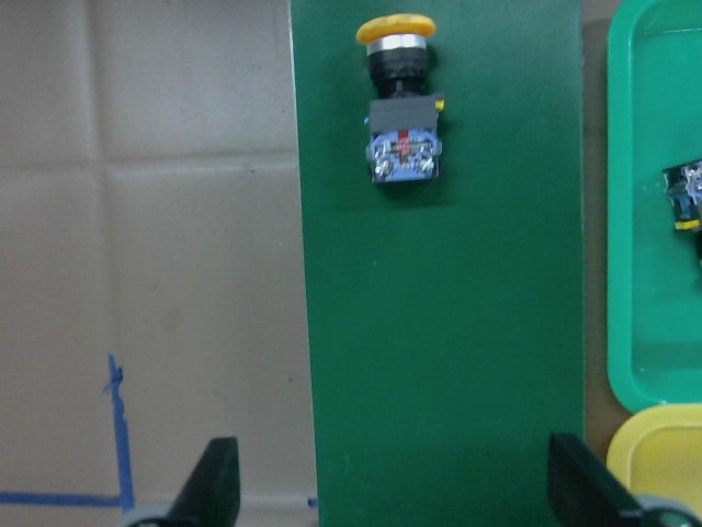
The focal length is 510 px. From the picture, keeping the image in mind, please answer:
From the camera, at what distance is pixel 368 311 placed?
10.95 inches

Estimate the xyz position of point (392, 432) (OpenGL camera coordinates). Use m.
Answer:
(0.019, -0.096, -0.285)

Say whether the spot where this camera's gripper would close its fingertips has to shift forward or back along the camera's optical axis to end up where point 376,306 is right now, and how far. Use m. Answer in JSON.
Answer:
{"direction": "forward", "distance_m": 0.118}

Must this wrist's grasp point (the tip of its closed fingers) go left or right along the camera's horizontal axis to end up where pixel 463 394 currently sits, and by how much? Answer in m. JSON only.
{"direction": "right", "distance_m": 0.048}

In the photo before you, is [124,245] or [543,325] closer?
[543,325]

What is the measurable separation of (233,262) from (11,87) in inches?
7.98

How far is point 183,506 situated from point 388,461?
0.638 feet

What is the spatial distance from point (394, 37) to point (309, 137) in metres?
0.065

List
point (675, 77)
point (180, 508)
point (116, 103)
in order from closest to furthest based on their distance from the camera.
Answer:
point (180, 508), point (675, 77), point (116, 103)

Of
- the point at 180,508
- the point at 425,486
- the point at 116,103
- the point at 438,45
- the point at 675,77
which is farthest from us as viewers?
the point at 116,103

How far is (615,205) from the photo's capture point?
0.303 metres

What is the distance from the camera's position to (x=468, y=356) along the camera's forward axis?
0.277 m

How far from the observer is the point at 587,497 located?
0.122 meters

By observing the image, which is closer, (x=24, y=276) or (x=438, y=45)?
(x=438, y=45)

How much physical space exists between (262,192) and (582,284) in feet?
0.691

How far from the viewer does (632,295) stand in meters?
0.333

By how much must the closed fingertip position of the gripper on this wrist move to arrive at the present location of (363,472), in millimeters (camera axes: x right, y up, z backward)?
(-7, -61, -128)

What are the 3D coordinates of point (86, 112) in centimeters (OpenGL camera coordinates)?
(-19.1, 10.4, -35.6)

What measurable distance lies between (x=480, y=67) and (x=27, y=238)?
333 millimetres

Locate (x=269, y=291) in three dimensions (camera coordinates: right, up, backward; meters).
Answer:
(-0.062, -0.022, -0.357)

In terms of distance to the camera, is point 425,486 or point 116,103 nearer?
point 425,486

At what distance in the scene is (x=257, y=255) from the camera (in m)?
0.355

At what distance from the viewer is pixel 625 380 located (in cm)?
31.3

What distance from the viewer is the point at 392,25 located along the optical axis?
0.244m

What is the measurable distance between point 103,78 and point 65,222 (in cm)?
10.6

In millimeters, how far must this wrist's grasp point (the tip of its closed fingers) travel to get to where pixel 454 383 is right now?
127

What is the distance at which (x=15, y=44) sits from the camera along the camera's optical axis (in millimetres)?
356
